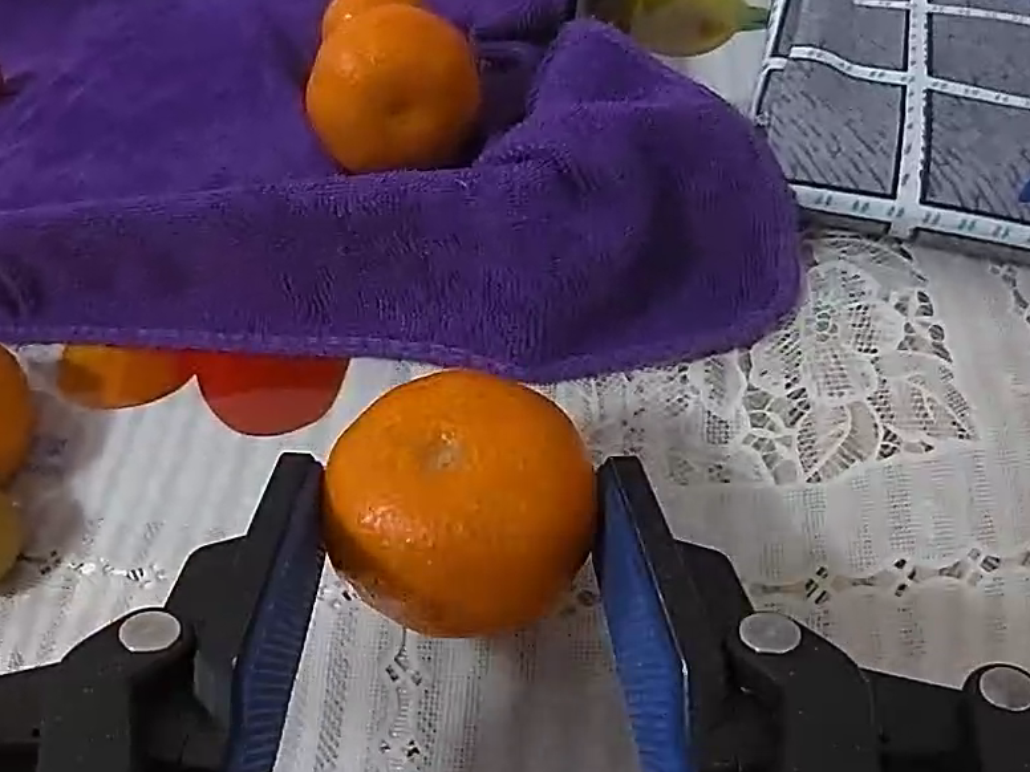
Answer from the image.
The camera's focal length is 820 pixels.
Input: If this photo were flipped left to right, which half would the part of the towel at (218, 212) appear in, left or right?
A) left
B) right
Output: B)
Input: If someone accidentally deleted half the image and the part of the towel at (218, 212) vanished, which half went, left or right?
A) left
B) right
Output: A)
